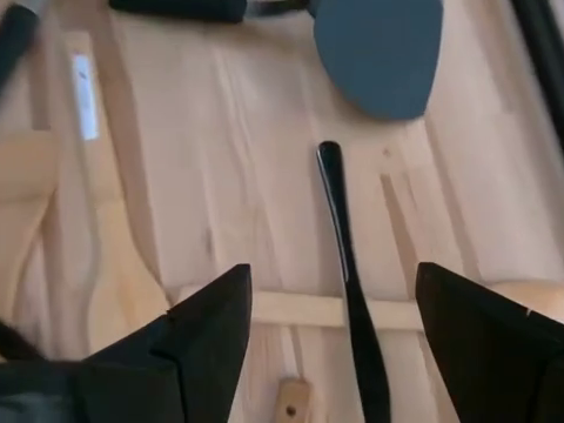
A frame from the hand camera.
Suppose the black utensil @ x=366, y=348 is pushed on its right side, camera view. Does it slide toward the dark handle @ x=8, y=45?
yes
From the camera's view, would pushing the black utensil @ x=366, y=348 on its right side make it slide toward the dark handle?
yes
